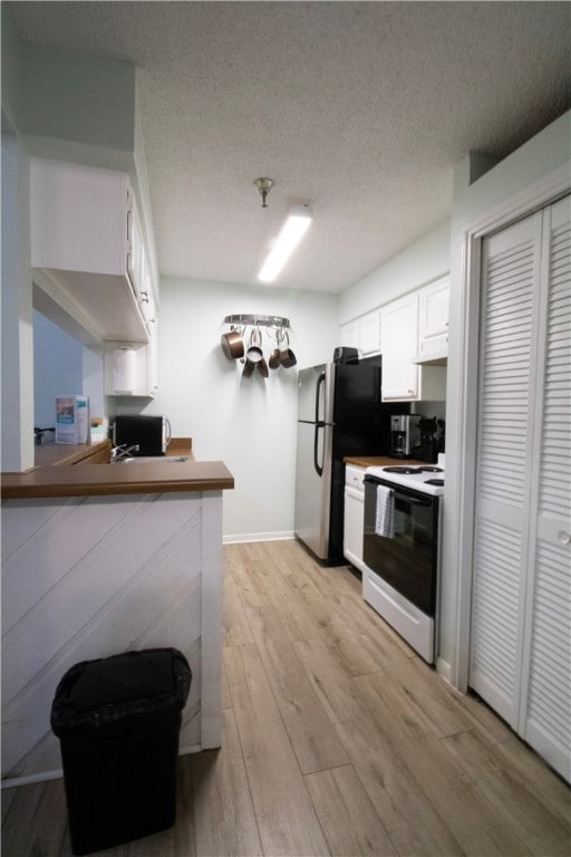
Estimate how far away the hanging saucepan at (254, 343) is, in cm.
381.2
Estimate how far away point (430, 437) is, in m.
2.945
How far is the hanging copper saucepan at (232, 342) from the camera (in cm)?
365.1
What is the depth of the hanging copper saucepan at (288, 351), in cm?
381.4
